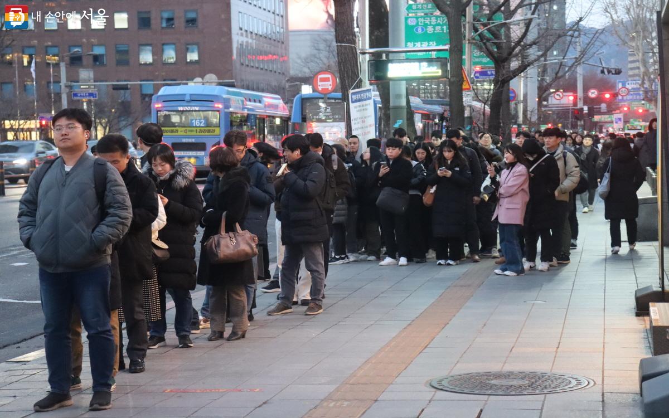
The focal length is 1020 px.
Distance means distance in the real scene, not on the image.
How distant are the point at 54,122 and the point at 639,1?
209 ft

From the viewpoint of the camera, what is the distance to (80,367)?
6.97 metres

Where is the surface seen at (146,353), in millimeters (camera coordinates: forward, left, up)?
(7855, 1449, -1114)

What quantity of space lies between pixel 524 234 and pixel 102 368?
26.9ft

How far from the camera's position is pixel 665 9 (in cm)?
775

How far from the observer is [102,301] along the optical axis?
6.28m

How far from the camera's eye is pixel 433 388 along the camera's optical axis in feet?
21.2

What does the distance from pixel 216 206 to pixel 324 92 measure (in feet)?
54.9

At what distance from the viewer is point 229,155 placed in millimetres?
8633

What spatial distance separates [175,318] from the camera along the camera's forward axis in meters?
8.48

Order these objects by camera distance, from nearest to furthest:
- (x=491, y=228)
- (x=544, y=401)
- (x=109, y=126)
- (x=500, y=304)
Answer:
(x=544, y=401), (x=500, y=304), (x=491, y=228), (x=109, y=126)

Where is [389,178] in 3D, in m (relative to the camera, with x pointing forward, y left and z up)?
(13.80, -0.74, 0.41)

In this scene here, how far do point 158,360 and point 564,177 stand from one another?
701cm

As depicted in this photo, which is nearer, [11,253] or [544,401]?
[544,401]

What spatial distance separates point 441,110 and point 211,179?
123ft

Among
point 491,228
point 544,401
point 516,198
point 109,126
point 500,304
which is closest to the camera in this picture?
point 544,401

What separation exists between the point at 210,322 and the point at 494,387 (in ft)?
10.4

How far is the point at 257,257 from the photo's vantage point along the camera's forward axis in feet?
32.7

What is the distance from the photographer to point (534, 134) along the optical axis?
94.0 feet

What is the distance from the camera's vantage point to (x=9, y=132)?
75562 mm

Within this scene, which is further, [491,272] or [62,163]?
[491,272]

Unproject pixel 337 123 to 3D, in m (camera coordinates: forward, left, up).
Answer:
(40.06, -0.12, 3.36)

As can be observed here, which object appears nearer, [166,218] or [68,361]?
[68,361]
